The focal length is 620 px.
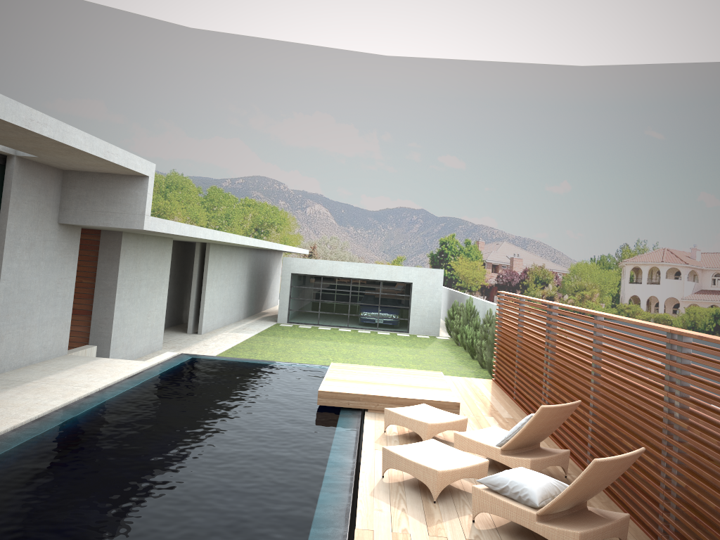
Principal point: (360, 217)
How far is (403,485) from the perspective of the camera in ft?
19.4

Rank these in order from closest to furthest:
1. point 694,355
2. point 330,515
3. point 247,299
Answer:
point 694,355
point 330,515
point 247,299

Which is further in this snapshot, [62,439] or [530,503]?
[62,439]

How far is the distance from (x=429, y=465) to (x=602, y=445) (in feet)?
6.33

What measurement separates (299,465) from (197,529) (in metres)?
1.74

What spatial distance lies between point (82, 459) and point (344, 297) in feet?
66.9

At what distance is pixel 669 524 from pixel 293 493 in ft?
10.2

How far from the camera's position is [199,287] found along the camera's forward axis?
20722mm

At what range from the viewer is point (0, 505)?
15.8ft

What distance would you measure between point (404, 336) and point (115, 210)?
16140 mm

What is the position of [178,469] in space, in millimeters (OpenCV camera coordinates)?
(-1724, 2385, 5892)

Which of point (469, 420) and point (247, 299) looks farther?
point (247, 299)

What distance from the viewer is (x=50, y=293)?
34.7 ft

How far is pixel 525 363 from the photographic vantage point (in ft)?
31.9

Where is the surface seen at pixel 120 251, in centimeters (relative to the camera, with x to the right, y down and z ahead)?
(-514, 72, 1334)

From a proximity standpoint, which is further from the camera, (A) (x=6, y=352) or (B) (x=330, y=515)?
(A) (x=6, y=352)

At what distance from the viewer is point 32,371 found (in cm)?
965

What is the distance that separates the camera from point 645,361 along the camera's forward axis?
5605mm

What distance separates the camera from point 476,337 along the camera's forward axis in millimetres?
19509

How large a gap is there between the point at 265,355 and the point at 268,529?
1241 cm

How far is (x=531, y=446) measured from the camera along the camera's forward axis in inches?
264

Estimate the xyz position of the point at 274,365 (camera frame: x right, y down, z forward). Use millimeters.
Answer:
(-1632, 2830, 11871)

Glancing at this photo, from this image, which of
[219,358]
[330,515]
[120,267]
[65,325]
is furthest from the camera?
[120,267]
